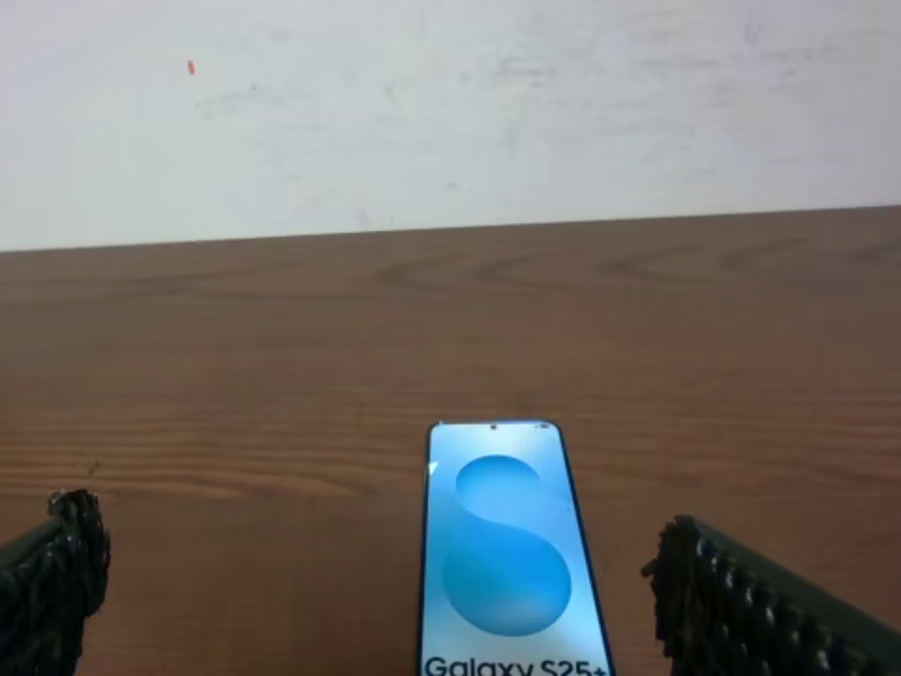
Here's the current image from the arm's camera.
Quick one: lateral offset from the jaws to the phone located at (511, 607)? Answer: Right: 5.5 cm
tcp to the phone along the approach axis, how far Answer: Around 10.7 cm
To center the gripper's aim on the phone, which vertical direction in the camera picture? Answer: Down
